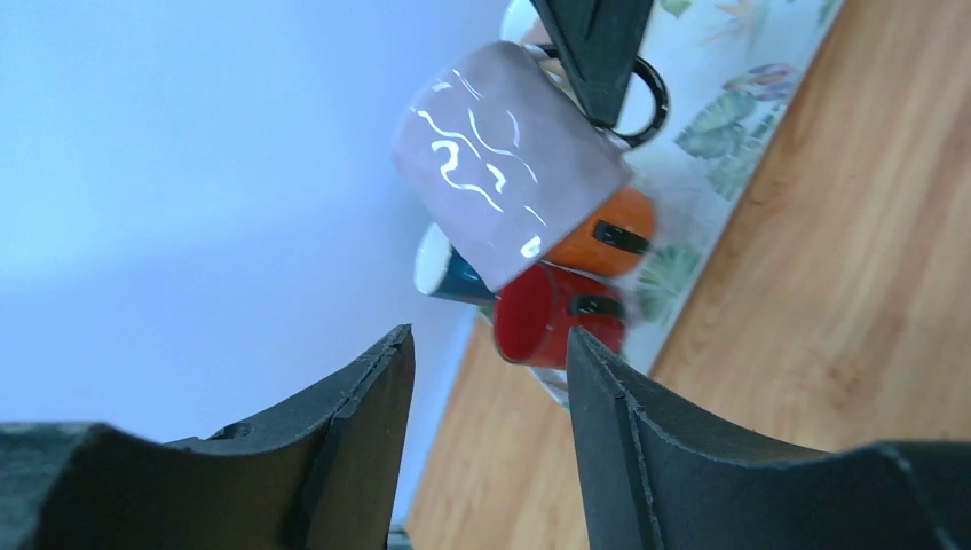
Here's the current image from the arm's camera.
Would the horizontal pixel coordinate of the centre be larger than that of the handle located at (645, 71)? no
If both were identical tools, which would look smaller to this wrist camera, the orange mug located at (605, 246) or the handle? the orange mug
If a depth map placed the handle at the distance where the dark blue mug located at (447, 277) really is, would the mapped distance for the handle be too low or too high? too high
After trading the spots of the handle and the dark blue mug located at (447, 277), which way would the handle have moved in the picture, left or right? left
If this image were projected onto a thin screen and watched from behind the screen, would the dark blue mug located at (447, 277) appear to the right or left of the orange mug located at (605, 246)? right
